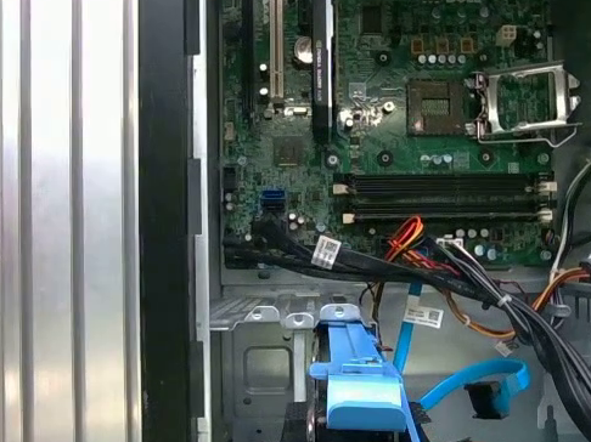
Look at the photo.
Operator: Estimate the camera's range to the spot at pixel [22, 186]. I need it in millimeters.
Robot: 384mm.
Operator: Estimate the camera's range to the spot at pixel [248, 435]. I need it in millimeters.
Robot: 361mm.
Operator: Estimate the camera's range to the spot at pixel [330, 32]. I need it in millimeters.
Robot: 293mm.
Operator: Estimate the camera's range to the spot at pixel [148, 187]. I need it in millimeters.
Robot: 201mm.
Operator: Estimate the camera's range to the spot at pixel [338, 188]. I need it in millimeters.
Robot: 338mm.
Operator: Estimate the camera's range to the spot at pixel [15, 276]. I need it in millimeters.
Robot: 380mm.
